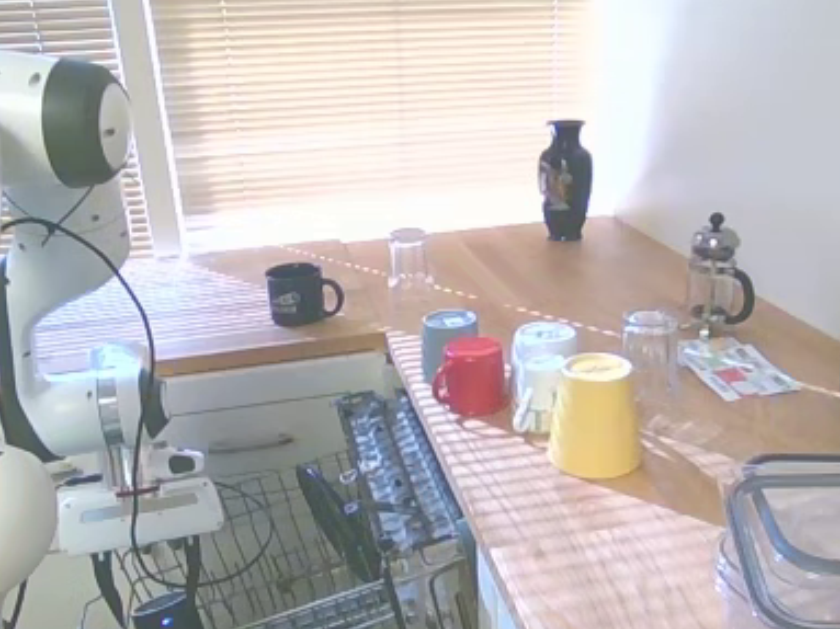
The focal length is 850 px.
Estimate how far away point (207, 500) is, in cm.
109.4
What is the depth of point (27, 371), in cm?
91.3
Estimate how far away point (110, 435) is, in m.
0.966
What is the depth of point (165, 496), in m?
1.086
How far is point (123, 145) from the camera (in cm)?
70.8
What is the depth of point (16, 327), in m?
0.872
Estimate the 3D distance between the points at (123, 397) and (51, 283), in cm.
17.3
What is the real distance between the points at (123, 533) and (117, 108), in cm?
58.2
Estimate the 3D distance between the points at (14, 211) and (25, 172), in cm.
13.2
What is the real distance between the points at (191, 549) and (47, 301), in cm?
39.5
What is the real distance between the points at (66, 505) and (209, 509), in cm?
17.1
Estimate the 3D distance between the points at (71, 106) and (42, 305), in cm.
27.0
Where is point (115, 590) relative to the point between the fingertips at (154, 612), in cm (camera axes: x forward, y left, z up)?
-2.1, 4.3, 3.4
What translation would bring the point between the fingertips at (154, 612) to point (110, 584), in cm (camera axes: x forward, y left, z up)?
-2.3, 4.8, 4.2
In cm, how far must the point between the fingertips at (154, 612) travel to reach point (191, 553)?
8.9
